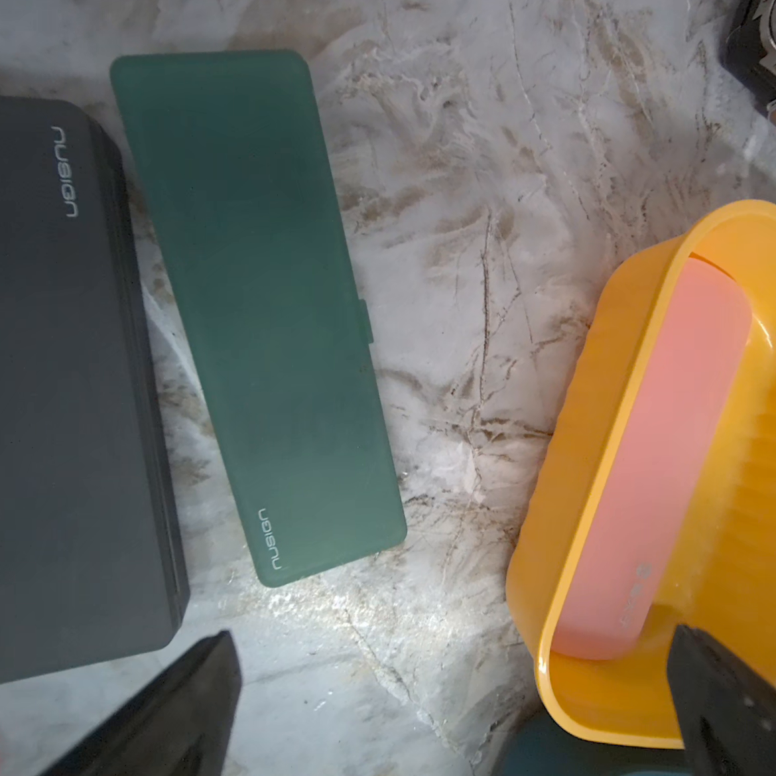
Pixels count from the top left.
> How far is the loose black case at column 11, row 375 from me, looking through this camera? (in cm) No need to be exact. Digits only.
16
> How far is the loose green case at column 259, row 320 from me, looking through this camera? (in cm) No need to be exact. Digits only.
18
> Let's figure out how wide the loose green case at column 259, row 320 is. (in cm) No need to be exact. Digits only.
7
